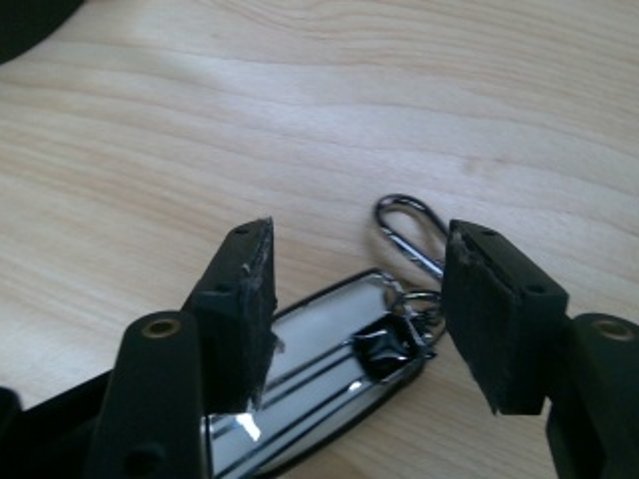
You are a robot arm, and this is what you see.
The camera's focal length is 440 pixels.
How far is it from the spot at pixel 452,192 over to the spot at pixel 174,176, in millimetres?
~96 millimetres
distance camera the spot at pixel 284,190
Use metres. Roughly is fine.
Close to 0.15 metres.
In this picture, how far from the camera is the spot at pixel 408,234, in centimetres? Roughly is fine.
Close to 15 centimetres.
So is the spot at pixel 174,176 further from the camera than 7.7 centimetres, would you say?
yes
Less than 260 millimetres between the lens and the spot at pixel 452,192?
yes
